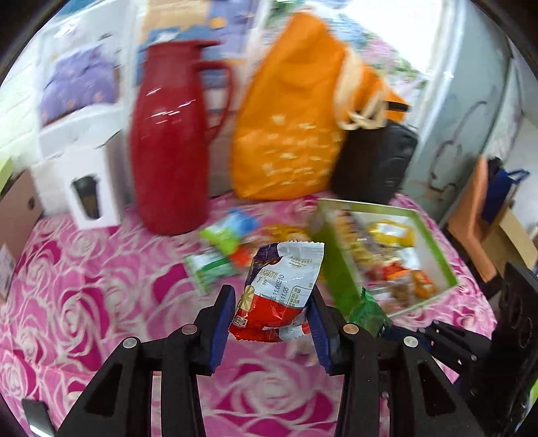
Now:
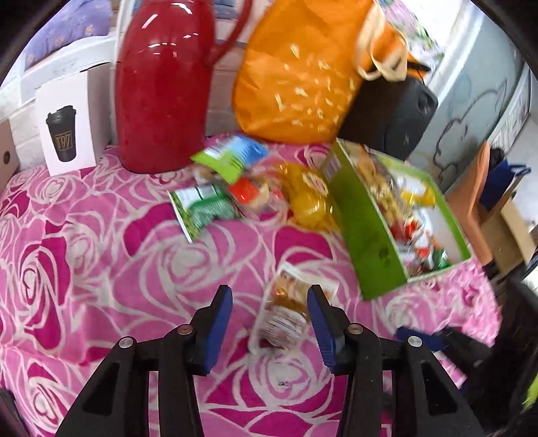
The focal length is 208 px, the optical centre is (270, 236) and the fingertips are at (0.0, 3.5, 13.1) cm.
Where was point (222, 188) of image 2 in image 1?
[225, 254]
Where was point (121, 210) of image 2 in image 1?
[148, 269]
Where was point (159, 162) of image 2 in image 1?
[173, 226]
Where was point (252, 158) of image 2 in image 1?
[246, 233]
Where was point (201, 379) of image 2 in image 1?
[206, 386]
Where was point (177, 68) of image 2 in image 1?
[179, 143]
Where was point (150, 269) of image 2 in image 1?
[173, 316]
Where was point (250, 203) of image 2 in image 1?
[246, 266]
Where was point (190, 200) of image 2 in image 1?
[201, 264]
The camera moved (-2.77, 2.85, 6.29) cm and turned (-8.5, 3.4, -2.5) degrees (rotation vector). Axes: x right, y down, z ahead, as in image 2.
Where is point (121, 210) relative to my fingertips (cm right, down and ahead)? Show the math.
Match in image 1: (148, 269)
Lens distortion: too large to triangulate
Depth ≈ 17.7 cm
Right of the camera ≈ -15.6 cm
Down from the camera ≈ -2.7 cm
Offset = (right, down, depth) − fingertips = (-15.6, -2.7, 17.7) − (0.0, 3.5, 13.1) = (-15.6, -6.2, 4.6) cm
If I closed now, would that point be between the fingertips? no
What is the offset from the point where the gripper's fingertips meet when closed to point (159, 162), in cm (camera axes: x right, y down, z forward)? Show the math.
Match in image 1: (173, 226)
Lens distortion: too large to triangulate
Depth ≈ 22.5 cm
Right of the camera ≈ -14.0 cm
Down from the camera ≈ -9.4 cm
Offset = (right, down, depth) − fingertips = (-14.0, -9.4, 22.5) − (0.0, 3.5, 13.1) = (-14.0, -12.9, 9.4) cm
If I closed now, would that point be between the fingertips? no
